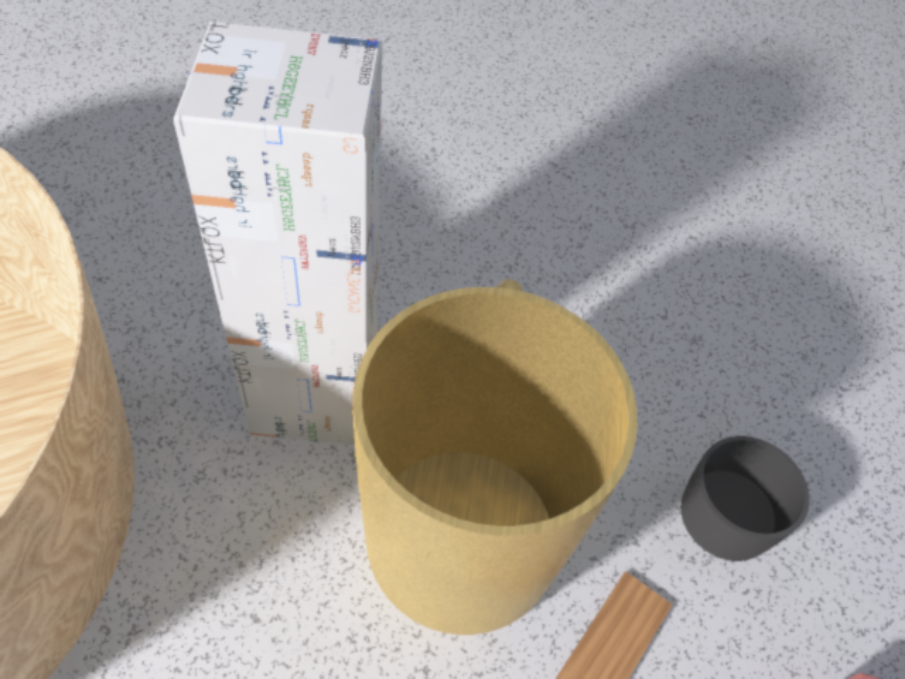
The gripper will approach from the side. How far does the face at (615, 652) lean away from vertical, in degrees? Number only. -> 90
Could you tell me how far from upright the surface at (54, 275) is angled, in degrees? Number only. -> 5
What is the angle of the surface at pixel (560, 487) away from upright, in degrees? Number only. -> 3
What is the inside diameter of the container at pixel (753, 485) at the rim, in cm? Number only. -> 3.9
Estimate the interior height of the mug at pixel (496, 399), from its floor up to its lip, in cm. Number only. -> 10.4
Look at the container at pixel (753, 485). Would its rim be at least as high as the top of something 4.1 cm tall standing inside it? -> no
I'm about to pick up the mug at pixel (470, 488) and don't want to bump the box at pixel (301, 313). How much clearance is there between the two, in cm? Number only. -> 1.4
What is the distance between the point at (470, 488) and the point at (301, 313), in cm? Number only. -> 11.1
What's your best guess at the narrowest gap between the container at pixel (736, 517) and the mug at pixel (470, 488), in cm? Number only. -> 5.0
